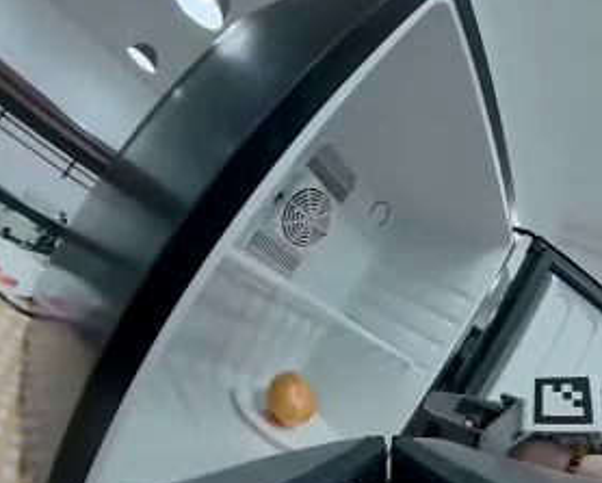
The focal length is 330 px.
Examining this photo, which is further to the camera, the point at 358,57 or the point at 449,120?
the point at 449,120

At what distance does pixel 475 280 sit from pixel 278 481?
44.1 cm

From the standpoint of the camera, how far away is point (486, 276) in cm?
42.0

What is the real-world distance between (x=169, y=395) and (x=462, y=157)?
410 mm

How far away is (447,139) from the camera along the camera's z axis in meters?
0.323

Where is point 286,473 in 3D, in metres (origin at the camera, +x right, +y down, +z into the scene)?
(-0.006, 0.060, 0.075)

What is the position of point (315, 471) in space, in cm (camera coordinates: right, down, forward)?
(0.1, 6.1, 7.5)

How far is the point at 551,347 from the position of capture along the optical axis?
36.4cm

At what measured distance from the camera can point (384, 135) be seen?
1.257 feet

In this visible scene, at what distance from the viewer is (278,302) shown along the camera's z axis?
479 mm

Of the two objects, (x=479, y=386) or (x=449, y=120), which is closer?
(x=449, y=120)

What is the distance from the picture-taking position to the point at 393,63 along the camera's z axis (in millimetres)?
276

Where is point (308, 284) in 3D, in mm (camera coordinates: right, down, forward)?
(10, 66, 497)

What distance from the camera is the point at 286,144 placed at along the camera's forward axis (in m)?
0.172

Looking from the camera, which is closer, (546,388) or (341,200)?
(546,388)

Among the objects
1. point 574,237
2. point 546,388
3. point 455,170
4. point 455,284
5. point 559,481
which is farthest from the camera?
point 574,237

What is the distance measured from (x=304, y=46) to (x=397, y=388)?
0.424 m

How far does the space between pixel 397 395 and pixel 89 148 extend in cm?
83.8

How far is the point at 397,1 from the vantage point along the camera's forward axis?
178 millimetres

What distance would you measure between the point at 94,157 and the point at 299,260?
614 millimetres

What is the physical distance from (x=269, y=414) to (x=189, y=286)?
0.308m

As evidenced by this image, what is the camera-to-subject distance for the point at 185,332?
405mm

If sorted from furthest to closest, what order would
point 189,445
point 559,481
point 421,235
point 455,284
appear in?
point 421,235 → point 455,284 → point 189,445 → point 559,481
